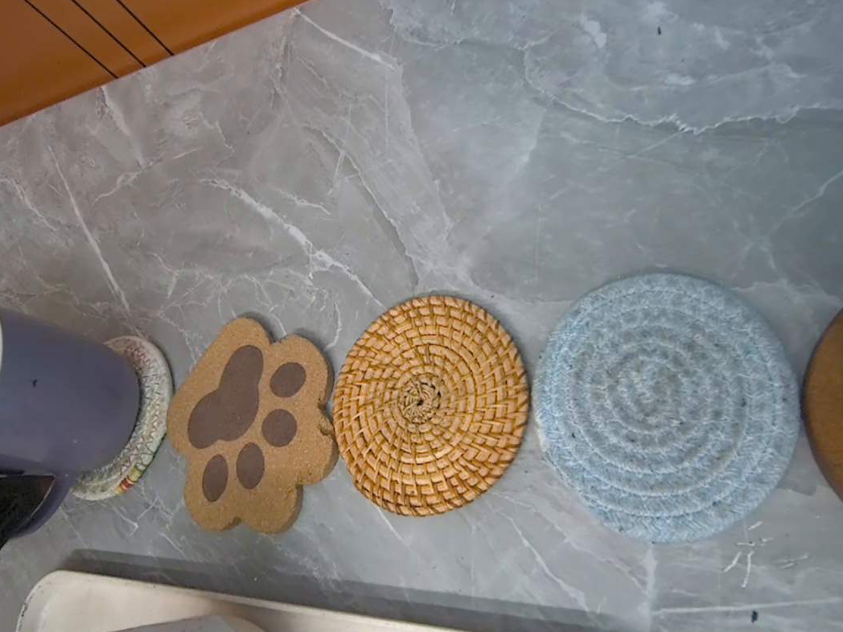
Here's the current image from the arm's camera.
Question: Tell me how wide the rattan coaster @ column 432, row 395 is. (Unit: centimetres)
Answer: 10.5

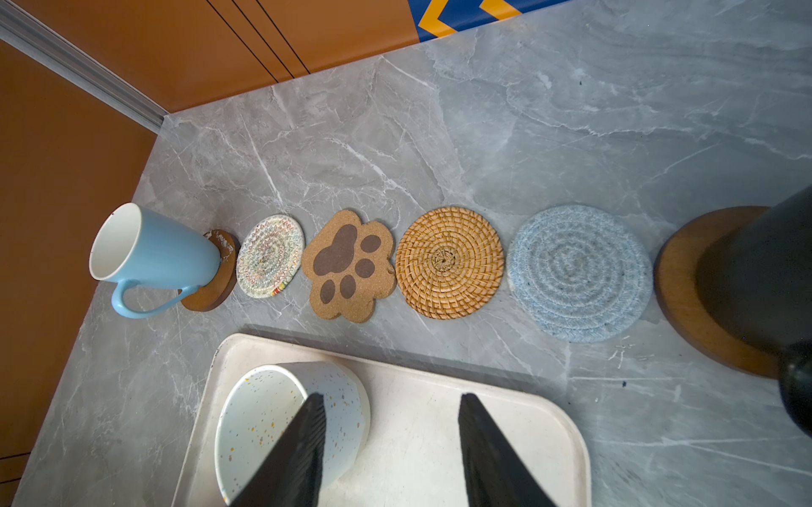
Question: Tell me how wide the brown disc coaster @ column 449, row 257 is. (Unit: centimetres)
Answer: 10.6

